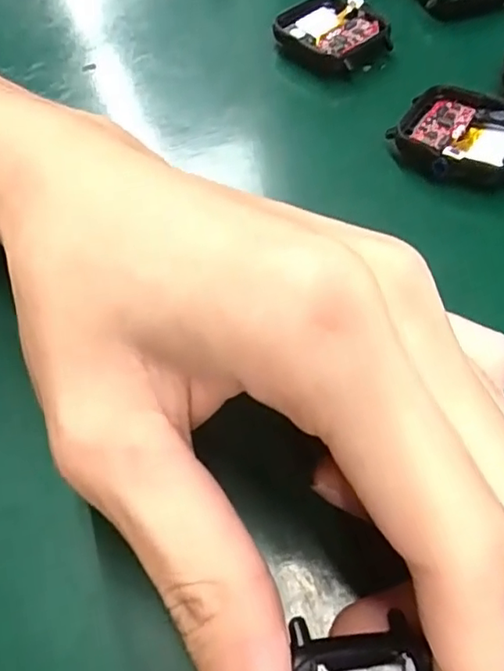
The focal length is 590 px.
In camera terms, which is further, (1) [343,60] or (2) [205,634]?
(1) [343,60]

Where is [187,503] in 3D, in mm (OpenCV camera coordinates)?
(-12, 31, 110)

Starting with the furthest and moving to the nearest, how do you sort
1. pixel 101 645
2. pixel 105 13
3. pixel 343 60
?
pixel 105 13 → pixel 343 60 → pixel 101 645

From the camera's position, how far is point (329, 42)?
24.8 cm

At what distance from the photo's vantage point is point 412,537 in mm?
96

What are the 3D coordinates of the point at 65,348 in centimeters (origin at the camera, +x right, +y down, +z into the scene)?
(-3.8, 0.3, 11.9)

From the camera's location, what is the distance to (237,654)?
0.099 meters

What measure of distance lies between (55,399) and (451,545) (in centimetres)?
7.6

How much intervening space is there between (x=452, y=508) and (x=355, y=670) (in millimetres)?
40

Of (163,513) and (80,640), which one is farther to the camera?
(80,640)

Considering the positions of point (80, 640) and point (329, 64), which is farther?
point (329, 64)

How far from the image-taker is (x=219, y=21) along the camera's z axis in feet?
2.221

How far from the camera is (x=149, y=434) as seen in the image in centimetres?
11.4

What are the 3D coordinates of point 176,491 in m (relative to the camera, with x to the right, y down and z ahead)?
(-0.014, 0.029, 0.111)

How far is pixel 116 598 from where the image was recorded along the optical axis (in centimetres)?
14.1

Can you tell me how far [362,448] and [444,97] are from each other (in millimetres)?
171

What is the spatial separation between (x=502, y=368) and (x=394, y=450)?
67 millimetres

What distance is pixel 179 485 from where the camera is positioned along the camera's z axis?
11.2cm

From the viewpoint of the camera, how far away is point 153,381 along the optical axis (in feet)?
0.380

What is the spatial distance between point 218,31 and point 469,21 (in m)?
0.496

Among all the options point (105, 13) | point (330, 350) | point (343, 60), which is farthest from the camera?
point (105, 13)

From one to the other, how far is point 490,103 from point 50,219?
0.166 meters

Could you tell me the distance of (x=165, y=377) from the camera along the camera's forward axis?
0.381 feet
